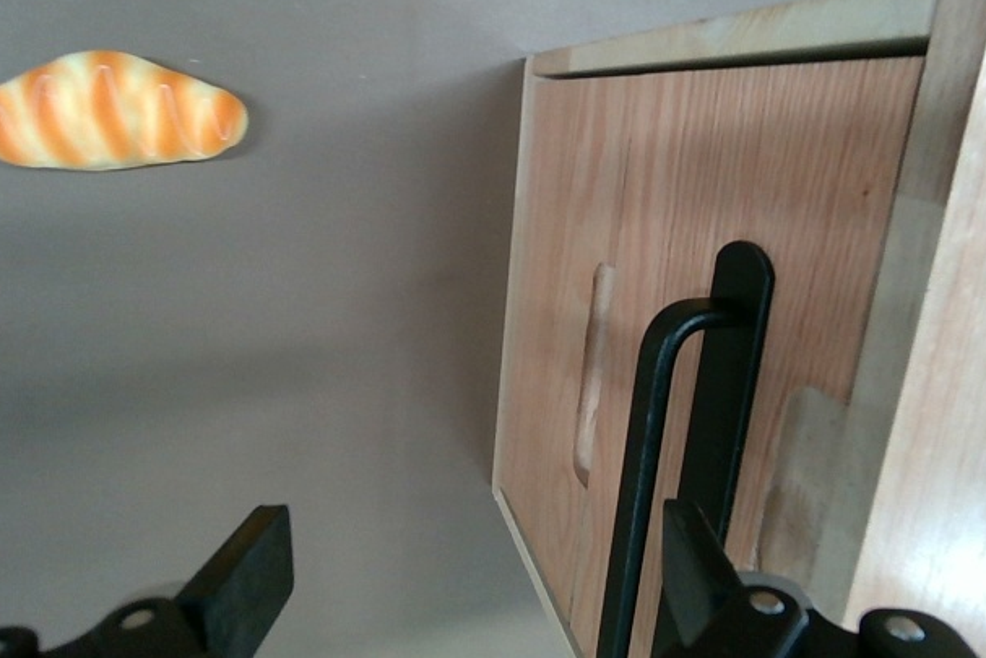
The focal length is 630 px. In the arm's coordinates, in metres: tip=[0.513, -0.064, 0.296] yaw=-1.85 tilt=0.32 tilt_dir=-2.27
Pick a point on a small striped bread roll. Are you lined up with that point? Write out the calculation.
Small striped bread roll: pixel (101, 109)
Where the gripper would land: (373, 240)
Gap right in the picture ≈ -0.138 m
Gap up in the picture ≈ 0.089 m
Picture right, in the arm's axes = (cos(yaw), sin(yaw)) = (cos(-1.85), sin(-1.85)) = (-0.276, -0.961)
Picture up, in the arm's axes = (-sin(yaw), cos(yaw)) = (0.961, -0.276)
Move = gap right × picture right + gap up × picture up = -0.138 × (-0.276, -0.961) + 0.089 × (0.961, -0.276) = (0.124, 0.108) m
Goal = tip + move = (0.513, -0.064) + (0.124, 0.108) = (0.637, 0.044) m
Length of the move = √(0.124² + 0.108²) = 0.164 m
Lined up (within 0.02 m)? 0.164 ≥ 0.02, so no
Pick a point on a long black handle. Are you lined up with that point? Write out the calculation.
Long black handle: pixel (733, 316)
Where the gripper would land: (373, 240)
Gap right in the picture ≈ 0.096 m
Gap up in the picture ≈ 0.025 m (as if seen from straight overhead; perspective puts the point's pixel below the landing spot)
Picture right, in the arm's axes = (cos(yaw), sin(yaw)) = (cos(-1.85), sin(-1.85)) = (-0.276, -0.961)
Picture up, in the arm's axes = (-sin(yaw), cos(yaw)) = (0.961, -0.276)
Move = gap right × picture right + gap up × picture up = 0.096 × (-0.276, -0.961) + 0.025 × (0.961, -0.276) = (-0.002, -0.099) m
Goal = tip + move = (0.513, -0.064) + (-0.002, -0.099) = (0.511, -0.163) m
Length of the move = √((-0.002)² + (-0.099)²) = 0.099 m
Lined up (within 0.02 m)? 0.099 ≥ 0.02, so no
